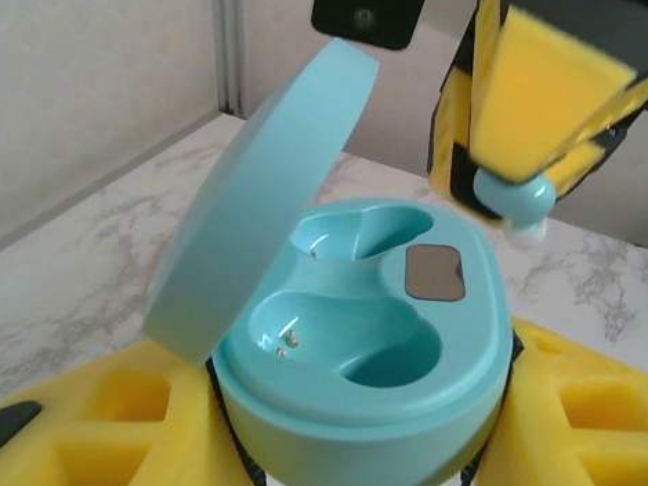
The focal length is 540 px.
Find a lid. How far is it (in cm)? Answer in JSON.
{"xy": [265, 180], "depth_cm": 5.8}
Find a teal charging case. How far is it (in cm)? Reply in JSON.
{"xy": [351, 323], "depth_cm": 7.6}
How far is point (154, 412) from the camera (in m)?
0.067
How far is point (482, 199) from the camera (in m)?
0.141
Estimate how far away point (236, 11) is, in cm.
84.0
